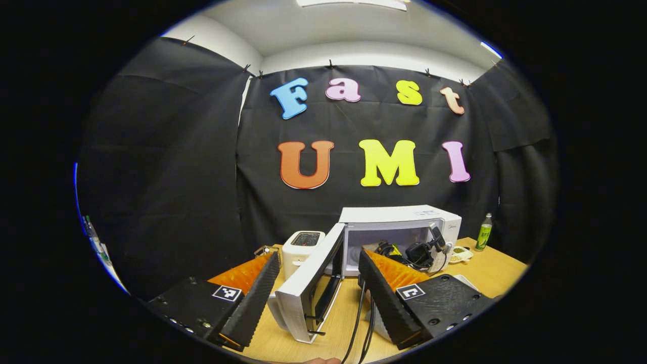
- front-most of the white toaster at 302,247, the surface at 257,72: The white toaster at 302,247
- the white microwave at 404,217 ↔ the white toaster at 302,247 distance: 32 cm
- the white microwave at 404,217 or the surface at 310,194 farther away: The surface at 310,194
